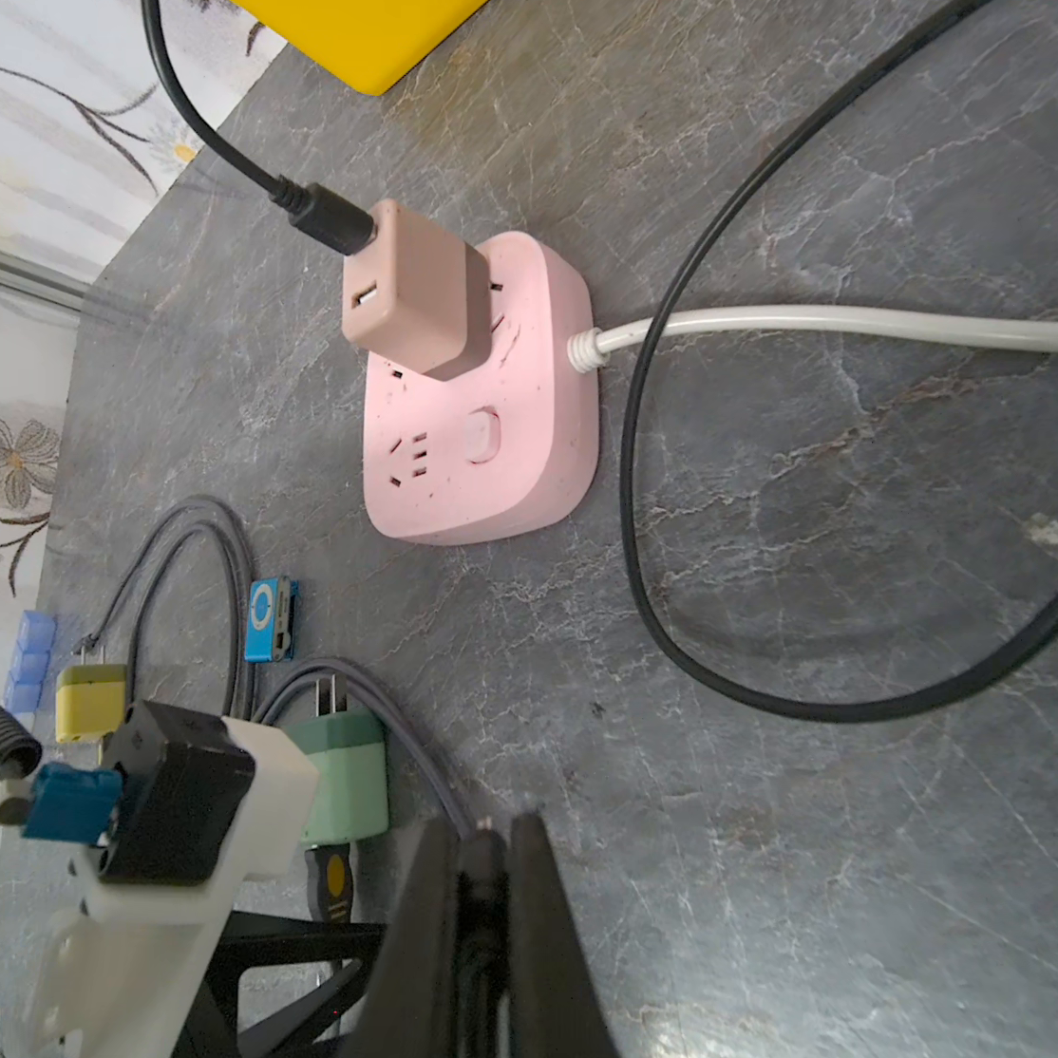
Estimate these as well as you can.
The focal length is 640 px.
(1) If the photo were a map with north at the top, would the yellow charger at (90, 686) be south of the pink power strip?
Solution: Yes.
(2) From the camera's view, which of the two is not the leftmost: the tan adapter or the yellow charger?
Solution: The tan adapter.
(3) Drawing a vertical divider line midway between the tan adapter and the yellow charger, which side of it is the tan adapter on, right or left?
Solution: Right.
